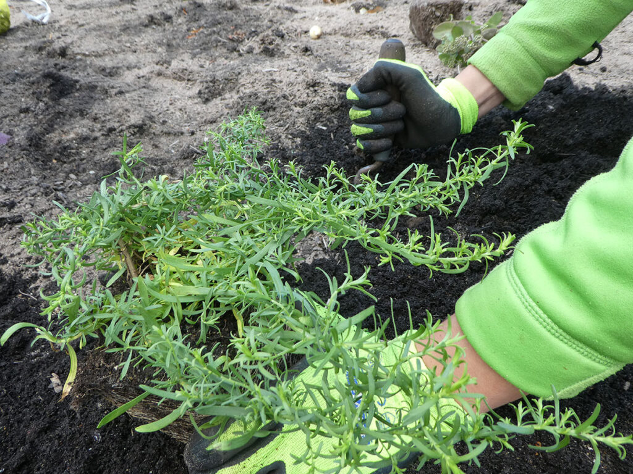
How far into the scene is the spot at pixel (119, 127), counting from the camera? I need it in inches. 24.6 inches.
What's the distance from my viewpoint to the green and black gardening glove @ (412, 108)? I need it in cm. 53.8 centimetres.
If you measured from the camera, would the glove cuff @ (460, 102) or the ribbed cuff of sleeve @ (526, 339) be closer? The ribbed cuff of sleeve.
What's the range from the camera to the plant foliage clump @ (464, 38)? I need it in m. 0.655 metres.
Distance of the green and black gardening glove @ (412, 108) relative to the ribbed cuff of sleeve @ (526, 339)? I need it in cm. 30.4 centimetres.
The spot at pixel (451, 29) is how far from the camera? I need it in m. 0.667 metres.
